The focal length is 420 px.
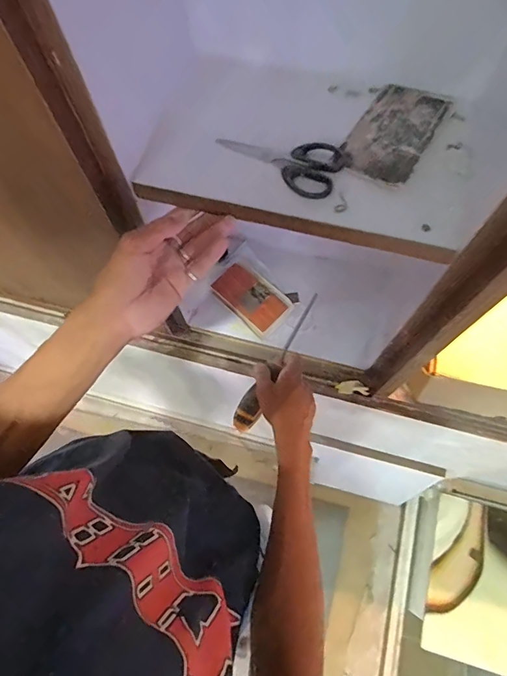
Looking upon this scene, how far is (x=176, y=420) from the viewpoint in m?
1.51

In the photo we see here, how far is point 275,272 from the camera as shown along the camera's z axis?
0.81m

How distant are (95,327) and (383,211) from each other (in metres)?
0.29

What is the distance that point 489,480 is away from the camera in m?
1.25

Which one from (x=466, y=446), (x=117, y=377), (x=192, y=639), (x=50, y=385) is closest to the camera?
(x=192, y=639)

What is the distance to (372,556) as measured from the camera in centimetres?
130.2

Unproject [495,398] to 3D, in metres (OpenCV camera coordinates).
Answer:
(0.371, 0.093, 0.638)

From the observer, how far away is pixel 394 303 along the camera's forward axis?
2.379 ft

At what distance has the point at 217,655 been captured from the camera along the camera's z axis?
29.5 cm

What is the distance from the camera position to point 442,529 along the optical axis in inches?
46.14

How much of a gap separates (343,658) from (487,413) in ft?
3.23

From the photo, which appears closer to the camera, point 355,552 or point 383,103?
point 383,103

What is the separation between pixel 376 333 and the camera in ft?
2.41

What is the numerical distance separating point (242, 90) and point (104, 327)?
33.3cm

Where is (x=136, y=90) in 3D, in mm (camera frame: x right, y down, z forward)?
(-129, -273, 460)

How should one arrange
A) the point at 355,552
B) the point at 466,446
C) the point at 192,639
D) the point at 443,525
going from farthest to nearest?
the point at 355,552, the point at 443,525, the point at 466,446, the point at 192,639

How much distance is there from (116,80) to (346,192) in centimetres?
27.2

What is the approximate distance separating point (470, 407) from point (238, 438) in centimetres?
94.0

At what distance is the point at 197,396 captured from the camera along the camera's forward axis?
1.50m

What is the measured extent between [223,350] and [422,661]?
146.1cm

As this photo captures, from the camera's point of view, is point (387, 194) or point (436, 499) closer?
point (387, 194)

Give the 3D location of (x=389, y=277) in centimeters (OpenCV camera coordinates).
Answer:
(24.0, -10.6, 73.3)

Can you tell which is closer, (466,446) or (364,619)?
(466,446)
